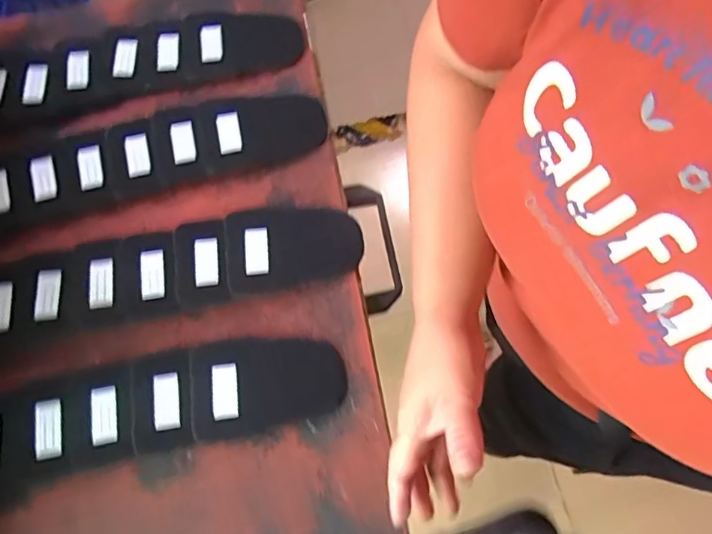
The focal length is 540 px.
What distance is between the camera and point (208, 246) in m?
0.52

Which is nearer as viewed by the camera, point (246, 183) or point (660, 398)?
point (660, 398)

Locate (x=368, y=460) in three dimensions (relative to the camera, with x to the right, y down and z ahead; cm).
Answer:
(1.0, 16.4, 46.1)

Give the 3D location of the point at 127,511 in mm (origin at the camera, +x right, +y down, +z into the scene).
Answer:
(-190, 204, 455)

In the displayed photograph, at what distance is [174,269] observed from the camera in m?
0.51

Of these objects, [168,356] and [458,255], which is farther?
[168,356]

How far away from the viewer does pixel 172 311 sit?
1.651ft

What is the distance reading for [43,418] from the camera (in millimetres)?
474

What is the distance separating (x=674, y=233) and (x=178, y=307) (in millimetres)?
409

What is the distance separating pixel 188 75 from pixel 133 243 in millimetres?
197

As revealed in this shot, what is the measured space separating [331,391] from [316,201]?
0.19 metres

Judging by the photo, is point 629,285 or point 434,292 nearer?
point 629,285

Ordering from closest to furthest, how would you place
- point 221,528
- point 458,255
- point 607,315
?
point 607,315
point 458,255
point 221,528

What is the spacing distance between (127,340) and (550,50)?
0.42 metres

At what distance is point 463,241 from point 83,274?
36.4 centimetres

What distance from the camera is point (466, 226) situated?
381mm

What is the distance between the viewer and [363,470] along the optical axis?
0.46 metres

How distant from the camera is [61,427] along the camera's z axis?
478 millimetres

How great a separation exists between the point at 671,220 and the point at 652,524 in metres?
1.05

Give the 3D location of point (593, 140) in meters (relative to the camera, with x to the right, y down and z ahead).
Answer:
(0.108, -0.058, 0.246)

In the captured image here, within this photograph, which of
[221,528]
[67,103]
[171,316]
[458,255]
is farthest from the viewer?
[67,103]

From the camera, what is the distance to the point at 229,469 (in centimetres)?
46.7

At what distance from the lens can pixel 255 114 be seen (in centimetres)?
57.5
